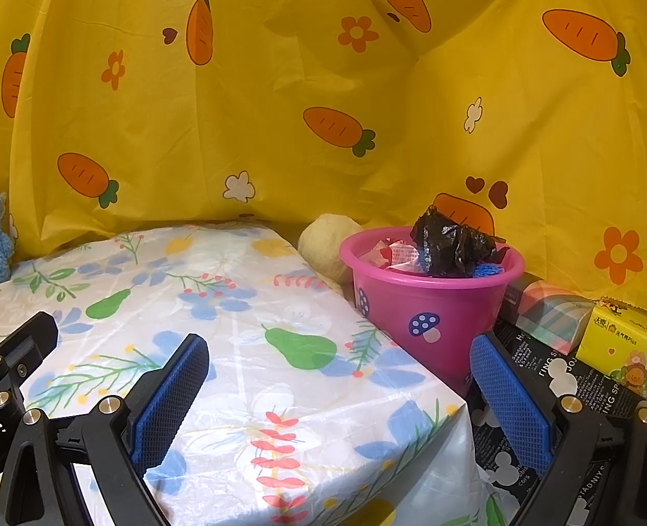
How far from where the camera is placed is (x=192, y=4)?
0.377m

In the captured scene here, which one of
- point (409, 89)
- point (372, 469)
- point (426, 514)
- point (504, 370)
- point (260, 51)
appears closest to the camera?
point (504, 370)

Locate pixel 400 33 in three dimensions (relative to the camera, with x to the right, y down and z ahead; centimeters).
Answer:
(16.0, -48.7, 53.6)

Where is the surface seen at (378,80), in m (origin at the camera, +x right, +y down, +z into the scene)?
(0.116, -0.398, 0.608)

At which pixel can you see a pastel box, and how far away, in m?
(549,313), 0.375 m

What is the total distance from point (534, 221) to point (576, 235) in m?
0.085

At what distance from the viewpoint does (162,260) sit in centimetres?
52.0

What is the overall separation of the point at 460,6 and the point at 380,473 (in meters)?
0.691

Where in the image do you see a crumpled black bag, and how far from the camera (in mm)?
[454, 244], 330 mm

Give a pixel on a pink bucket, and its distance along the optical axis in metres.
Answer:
(431, 306), 0.312 metres

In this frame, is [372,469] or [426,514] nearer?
[372,469]

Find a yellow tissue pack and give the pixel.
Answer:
[627, 347]

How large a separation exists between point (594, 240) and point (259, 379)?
48.8 cm

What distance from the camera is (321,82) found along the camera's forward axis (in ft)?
1.966

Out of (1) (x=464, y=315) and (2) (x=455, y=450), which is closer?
(2) (x=455, y=450)

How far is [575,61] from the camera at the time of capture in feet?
0.942

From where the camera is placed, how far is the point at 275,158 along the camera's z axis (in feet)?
2.046

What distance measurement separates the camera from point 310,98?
0.615 metres

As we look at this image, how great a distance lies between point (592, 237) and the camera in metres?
0.350

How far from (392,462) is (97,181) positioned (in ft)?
2.320

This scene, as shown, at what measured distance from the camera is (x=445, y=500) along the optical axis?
23.8 centimetres
